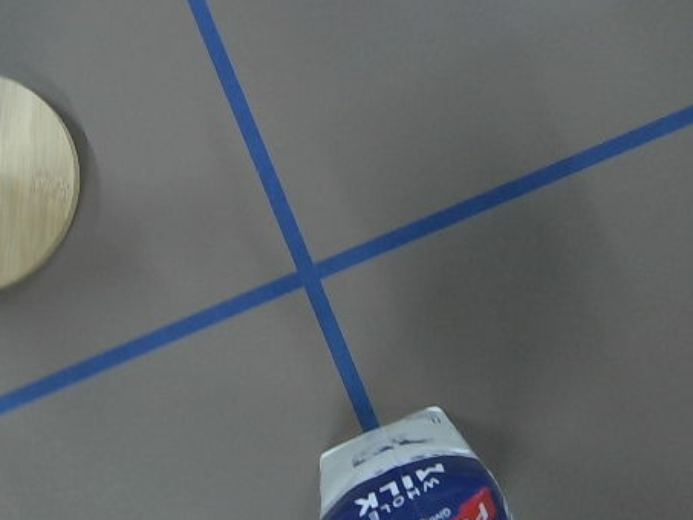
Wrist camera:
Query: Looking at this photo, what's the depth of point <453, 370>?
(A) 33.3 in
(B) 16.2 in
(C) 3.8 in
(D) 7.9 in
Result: (B)
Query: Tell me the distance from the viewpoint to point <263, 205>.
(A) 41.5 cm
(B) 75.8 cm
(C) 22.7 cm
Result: (A)
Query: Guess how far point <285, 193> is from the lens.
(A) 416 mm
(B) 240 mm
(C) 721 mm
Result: (A)
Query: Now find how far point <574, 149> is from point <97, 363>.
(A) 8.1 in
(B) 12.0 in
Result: (B)
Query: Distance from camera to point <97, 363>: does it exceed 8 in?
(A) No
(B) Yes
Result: (B)
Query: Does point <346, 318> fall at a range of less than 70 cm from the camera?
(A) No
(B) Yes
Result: (B)
